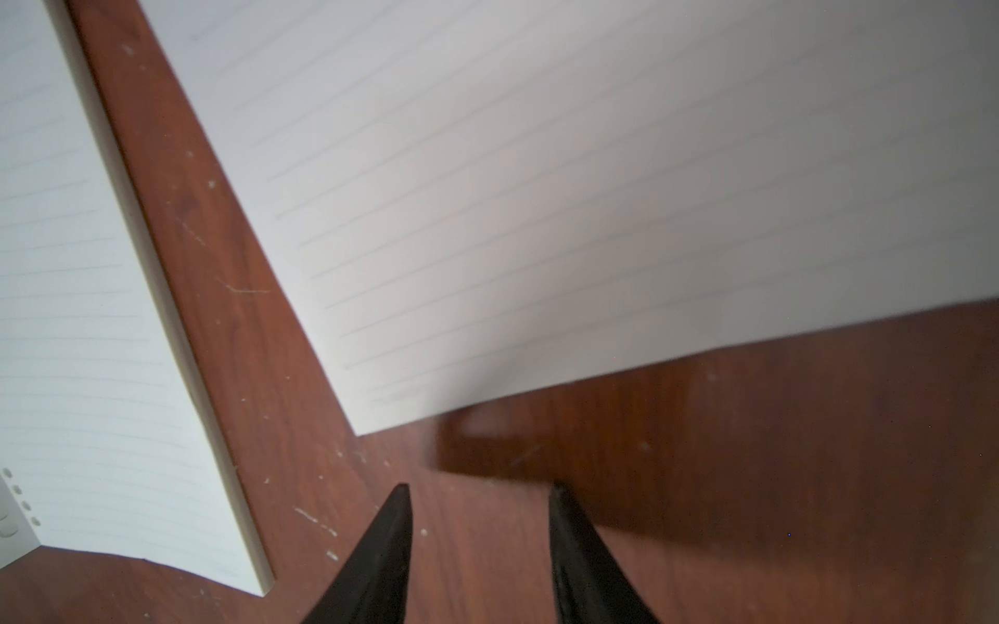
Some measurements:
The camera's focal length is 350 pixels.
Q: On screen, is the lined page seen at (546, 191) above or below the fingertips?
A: above
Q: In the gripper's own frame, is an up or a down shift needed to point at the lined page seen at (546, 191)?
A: up
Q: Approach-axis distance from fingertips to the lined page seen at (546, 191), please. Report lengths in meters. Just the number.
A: 0.010
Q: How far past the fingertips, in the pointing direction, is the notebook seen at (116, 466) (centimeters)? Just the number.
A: 4.4
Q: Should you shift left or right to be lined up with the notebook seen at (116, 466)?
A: left
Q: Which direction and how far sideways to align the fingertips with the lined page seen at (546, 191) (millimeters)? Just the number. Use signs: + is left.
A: -11
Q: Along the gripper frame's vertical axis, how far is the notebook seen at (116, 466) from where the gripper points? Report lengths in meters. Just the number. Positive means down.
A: 0.038
